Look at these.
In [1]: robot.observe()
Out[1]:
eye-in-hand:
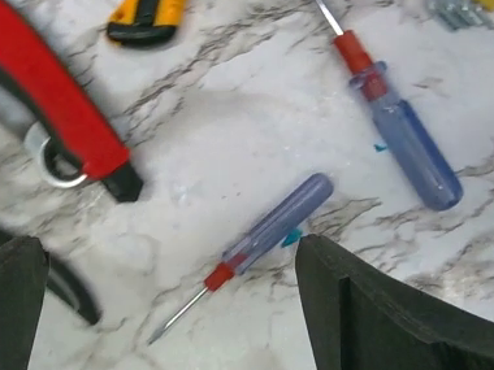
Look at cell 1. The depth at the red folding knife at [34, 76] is 26.6 centimeters.
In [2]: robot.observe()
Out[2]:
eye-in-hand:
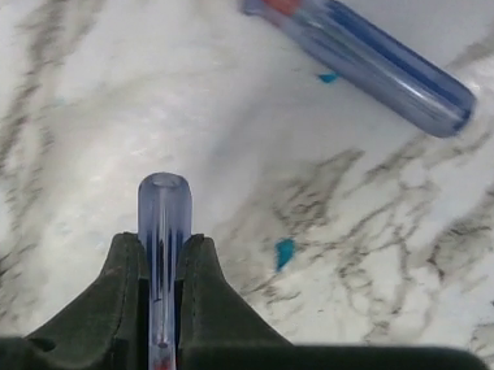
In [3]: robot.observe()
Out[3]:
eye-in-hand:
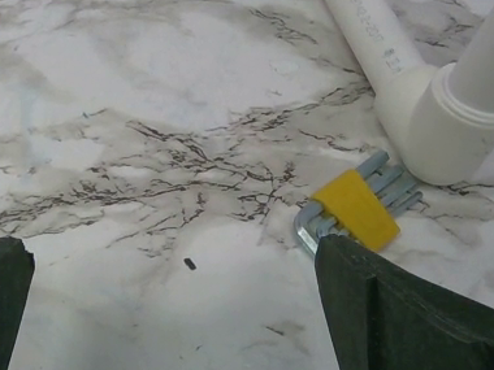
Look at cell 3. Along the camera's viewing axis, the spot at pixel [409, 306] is 9.3 centimeters out.
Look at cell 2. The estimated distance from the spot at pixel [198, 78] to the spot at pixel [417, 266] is 10.9 centimeters.
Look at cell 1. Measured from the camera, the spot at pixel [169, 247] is 28.6 centimeters away.
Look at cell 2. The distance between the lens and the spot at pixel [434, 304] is 20.4 centimeters.
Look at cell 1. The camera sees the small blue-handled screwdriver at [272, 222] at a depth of 27.5 centimeters.
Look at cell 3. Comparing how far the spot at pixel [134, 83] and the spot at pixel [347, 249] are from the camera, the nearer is the spot at pixel [347, 249].
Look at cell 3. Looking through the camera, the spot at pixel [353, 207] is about 21.4 centimeters away.
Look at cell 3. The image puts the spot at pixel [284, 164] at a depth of 23.1 centimeters.
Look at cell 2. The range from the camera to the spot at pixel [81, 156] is 19.9 centimeters.
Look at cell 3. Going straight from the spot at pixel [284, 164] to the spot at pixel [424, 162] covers 5.8 centimeters.
